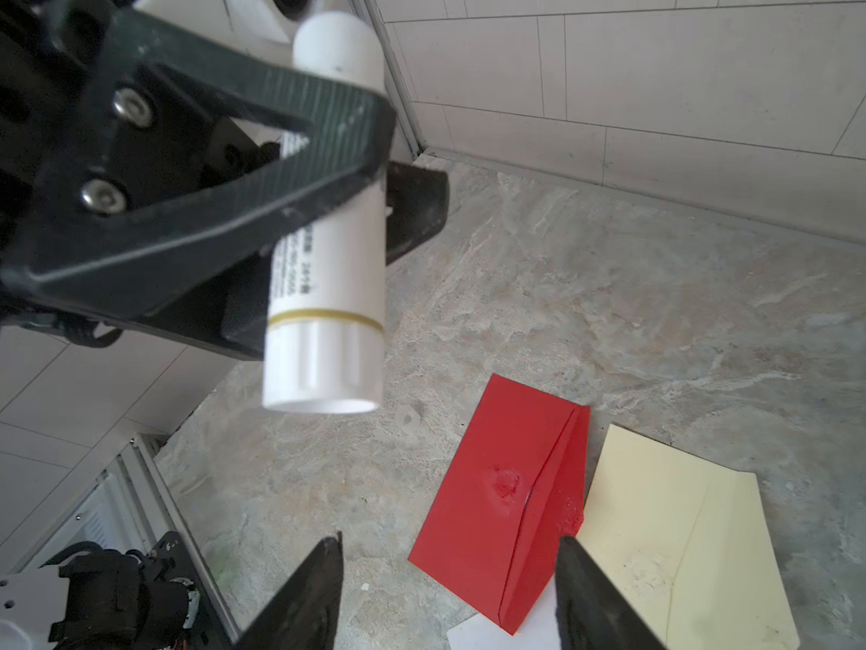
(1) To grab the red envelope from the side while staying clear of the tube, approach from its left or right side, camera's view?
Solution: Right.
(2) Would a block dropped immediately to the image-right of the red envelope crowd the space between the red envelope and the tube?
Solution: No.
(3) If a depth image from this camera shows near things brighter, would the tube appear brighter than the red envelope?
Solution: Yes.
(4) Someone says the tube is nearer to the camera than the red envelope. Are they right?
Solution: Yes.
